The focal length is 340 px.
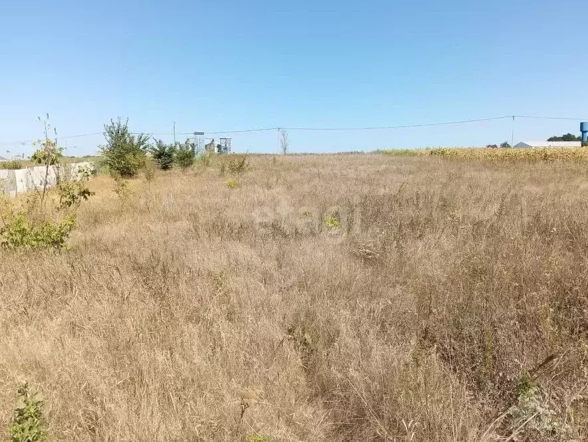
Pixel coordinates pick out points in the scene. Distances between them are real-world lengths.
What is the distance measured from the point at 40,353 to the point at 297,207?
5.04 meters

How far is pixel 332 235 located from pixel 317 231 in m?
0.26

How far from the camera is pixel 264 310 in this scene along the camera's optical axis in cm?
284

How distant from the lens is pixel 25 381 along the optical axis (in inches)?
67.7

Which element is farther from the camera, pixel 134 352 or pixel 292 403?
pixel 134 352

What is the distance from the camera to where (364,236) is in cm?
466

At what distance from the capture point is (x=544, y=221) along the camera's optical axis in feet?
14.9

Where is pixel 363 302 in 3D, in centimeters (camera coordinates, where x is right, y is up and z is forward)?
(61, -70, 292)

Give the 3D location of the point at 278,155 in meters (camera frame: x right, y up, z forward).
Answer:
(-1.32, 5.70, 29.80)

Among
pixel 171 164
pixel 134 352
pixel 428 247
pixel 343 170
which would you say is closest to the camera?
pixel 134 352

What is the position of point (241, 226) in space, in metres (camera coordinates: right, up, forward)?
(-0.81, -0.08, 5.40)

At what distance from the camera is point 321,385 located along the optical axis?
2.12 m

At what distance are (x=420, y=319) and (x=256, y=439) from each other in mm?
1591

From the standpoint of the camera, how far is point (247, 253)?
4.08m

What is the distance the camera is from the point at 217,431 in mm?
1684

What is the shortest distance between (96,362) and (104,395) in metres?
0.34

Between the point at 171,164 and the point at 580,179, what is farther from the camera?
the point at 171,164

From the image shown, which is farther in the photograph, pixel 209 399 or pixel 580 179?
pixel 580 179

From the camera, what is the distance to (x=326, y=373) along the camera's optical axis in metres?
2.15

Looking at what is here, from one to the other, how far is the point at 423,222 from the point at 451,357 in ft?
10.2

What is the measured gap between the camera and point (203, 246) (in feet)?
14.4

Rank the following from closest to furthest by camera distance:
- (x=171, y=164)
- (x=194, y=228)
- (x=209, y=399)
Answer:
(x=209, y=399) < (x=194, y=228) < (x=171, y=164)

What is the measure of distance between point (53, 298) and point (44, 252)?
146 cm
